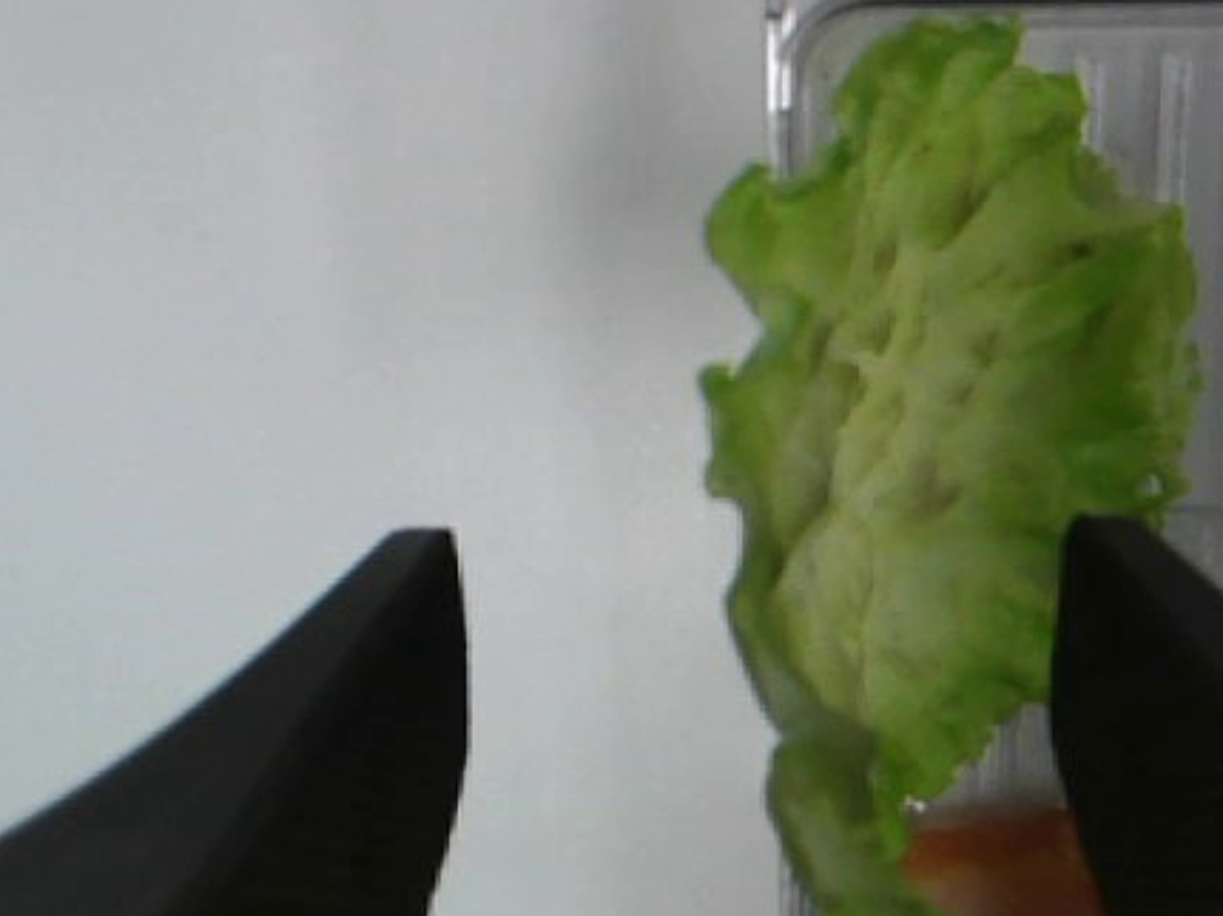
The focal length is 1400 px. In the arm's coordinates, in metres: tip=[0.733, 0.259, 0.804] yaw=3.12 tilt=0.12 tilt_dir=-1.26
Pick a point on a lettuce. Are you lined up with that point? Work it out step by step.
Lettuce: at (965, 379)
Going straight down, the gripper lands at: (753, 622)
Offset right in the image ≈ 0.025 m
Offset up in the image ≈ 0.004 m
Image right, in the arm's axes = (cos(yaw), sin(yaw)) = (cos(3.12), sin(3.12)) = (-1.000, 0.022)
Image up, in the arm's axes = (-sin(yaw), cos(yaw)) = (-0.022, -1.000)
Move = offset right * image right + offset up * image up = 0.025 * (-1.000, 0.022) + 0.004 * (-0.022, -1.000) = (-0.025, -0.003) m
New position = tip + move = (0.733, 0.259) + (-0.025, -0.003) = (0.708, 0.256) m
Distance to move = sqrt((-0.025)^2 + (-0.003)^2) = 0.025 m
Lined up (within 0.02 m)? 0.025 >= 0.02, so no
